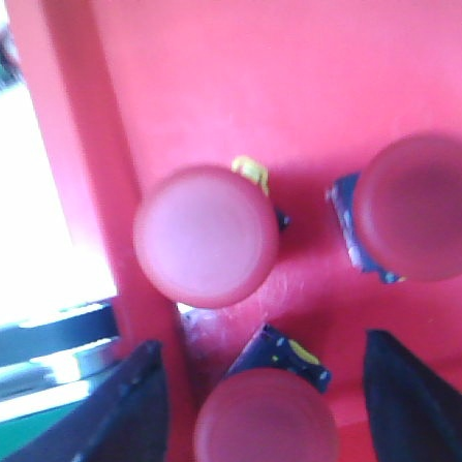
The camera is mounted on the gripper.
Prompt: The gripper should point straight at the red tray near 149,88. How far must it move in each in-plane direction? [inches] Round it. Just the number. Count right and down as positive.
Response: -2, -2

